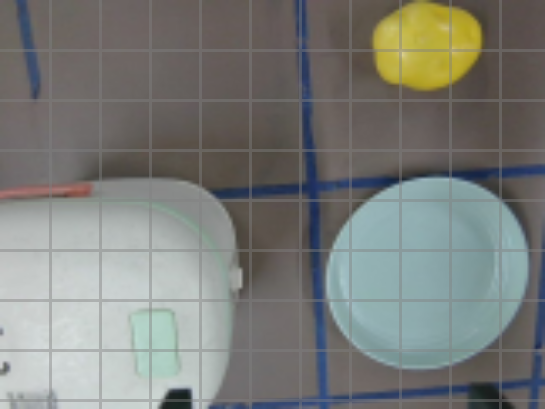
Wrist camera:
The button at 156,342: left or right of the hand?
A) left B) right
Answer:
A
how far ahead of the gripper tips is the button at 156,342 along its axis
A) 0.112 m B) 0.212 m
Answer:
A
